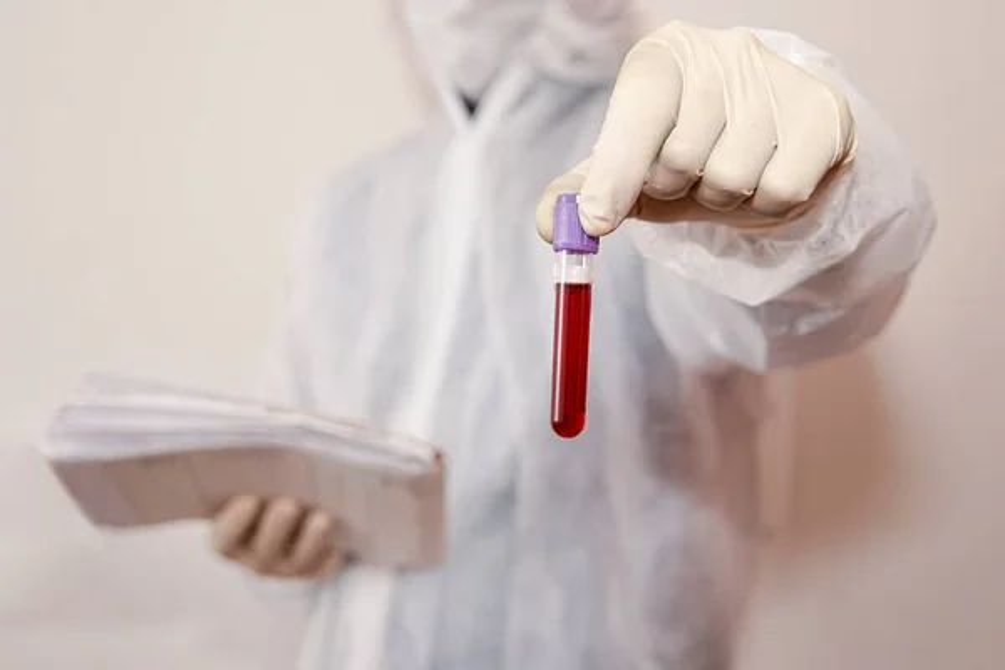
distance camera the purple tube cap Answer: 482 mm
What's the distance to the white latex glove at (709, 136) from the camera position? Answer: 494 mm
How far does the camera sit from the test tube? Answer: 482 mm
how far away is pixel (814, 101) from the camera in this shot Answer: 508 mm
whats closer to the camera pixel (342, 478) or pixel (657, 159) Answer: Pixel (657, 159)
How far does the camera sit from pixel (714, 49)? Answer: 516 mm
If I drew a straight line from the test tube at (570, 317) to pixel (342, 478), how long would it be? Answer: 287 mm
